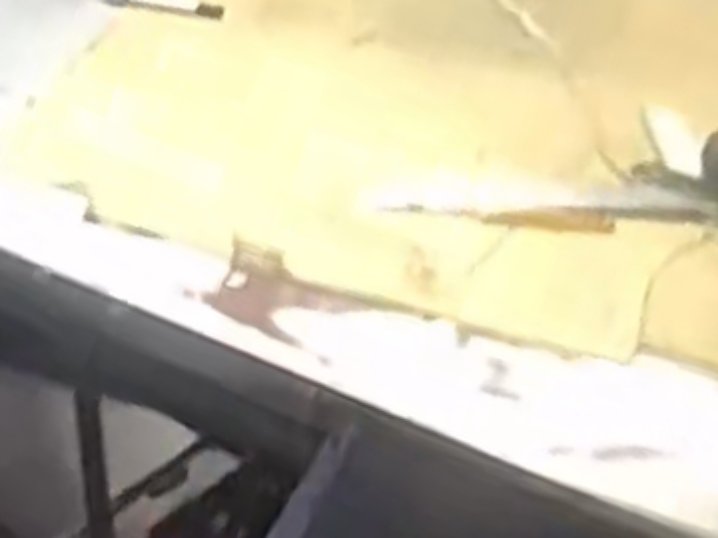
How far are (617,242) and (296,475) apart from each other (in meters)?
0.743

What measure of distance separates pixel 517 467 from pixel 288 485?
796 mm

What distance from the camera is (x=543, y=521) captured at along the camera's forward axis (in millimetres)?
1745

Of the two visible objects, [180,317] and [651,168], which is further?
[651,168]

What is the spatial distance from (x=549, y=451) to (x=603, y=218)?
9.85 inches

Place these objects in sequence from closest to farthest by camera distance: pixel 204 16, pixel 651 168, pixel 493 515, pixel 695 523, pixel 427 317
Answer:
pixel 695 523, pixel 427 317, pixel 651 168, pixel 204 16, pixel 493 515

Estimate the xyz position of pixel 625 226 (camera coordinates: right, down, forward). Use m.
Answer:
(0.217, -0.038, 1.109)

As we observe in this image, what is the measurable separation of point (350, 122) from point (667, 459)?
1.368 ft

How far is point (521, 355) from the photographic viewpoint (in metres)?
1.008

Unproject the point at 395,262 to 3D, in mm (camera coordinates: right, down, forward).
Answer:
(28, -7, 1062)

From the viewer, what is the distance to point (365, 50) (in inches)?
52.47

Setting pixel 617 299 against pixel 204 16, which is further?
pixel 204 16

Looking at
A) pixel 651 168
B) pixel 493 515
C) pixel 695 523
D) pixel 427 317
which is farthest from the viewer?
pixel 493 515

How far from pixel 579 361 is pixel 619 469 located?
9.1 centimetres

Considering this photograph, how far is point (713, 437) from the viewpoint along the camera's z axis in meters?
0.974

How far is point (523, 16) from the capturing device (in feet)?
4.421

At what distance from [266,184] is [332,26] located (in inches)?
12.28

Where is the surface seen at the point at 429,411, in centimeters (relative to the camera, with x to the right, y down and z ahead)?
(4.9, 10.4, 96.5)

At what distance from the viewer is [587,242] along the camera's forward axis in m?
1.091

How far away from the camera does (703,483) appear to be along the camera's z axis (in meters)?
0.950

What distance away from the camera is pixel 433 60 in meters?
1.307

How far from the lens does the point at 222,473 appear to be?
1777 mm

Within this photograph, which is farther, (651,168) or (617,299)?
(651,168)
